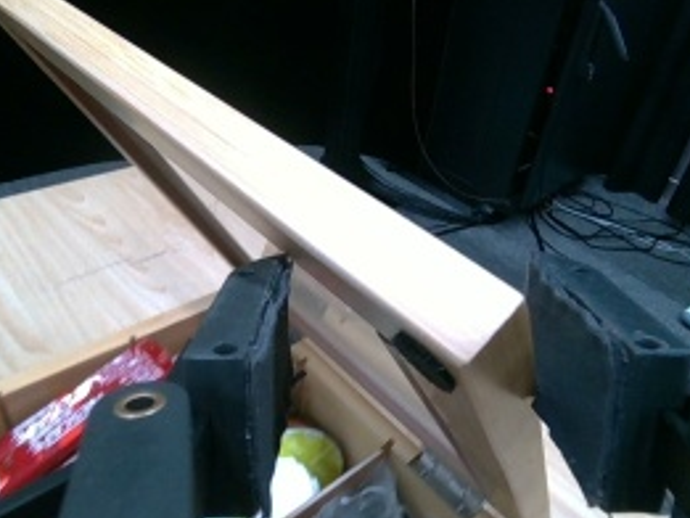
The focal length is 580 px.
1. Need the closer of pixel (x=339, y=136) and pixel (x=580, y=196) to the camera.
Pixel (x=339, y=136).
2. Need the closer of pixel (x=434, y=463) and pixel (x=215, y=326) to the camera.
Pixel (x=215, y=326).
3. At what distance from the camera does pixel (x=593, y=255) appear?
1.77 m.
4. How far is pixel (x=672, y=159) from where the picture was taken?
1.96 m.
